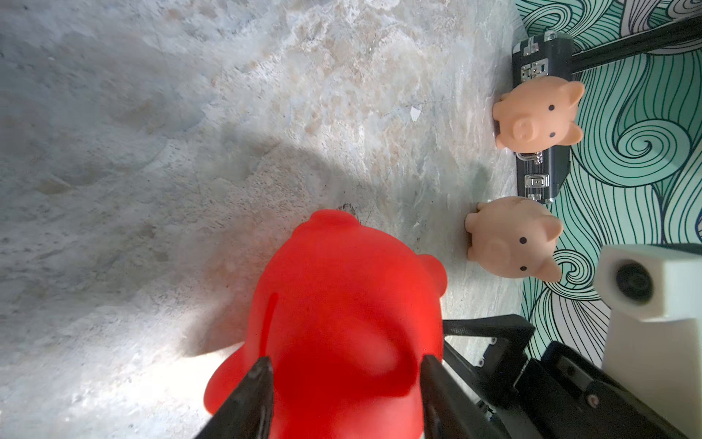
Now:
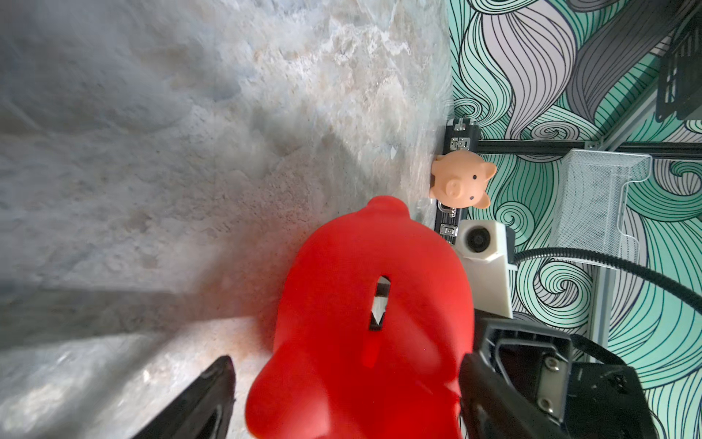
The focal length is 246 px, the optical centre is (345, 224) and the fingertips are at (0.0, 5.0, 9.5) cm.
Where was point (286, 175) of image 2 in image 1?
[270, 170]
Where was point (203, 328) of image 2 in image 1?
[218, 302]
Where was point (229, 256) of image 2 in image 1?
[228, 246]
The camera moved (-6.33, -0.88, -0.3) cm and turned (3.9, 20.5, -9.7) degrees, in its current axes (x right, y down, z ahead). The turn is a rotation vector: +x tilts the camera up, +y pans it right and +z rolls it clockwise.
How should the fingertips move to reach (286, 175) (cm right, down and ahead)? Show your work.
Same point in image 1: (270, 170)
Lens distortion: small
Without the rotation = (270, 170) rotated by (-3.9, -20.5, 9.7) degrees = (171, 157)
Shift in x = 171 − 286 = -115 px
Pixels from centre = 171 − 345 = -174 px
Depth = (focal length × move right − pixels from centre × move ahead) / shift = (246 × (-6.33) − (-174) × (-0.3)) / (-115) = (-1557.18 − 52.2) / (-115) = -1609.38 / (-115) = 14.0 cm
Right of the camera ≈ -3.4 cm
Down from the camera ≈ -2.6 cm
Offset = (right, down, depth) − fingertips = (-3.4, -2.6, 14.0) − (0.0, 5.0, 9.5) = (-3.4, -7.6, 4.5) cm
Between the fingers? no
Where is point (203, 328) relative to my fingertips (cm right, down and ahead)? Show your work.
Same point in image 1: (218, 302)
Lens distortion: small
Without the rotation = (218, 302) rotated by (-3.9, -20.5, 9.7) degrees = (48, 311)
Shift in x = 48 − 203 = -155 px
Pixels from centre = 48 − 345 = -297 px
Depth = (focal length × move right − pixels from centre × move ahead) / shift = (246 × (-6.33) − (-297) × (-0.3)) / (-155) = (-1557.18 − 89.1) / (-155) = -1646.28 / (-155) = 10.6 cm
Right of the camera ≈ -6.1 cm
Down from the camera ≈ 4.2 cm
Offset = (right, down, depth) − fingertips = (-6.1, 4.2, 10.6) − (0.0, 5.0, 9.5) = (-6.1, -0.8, 1.1) cm
Between the fingers? no
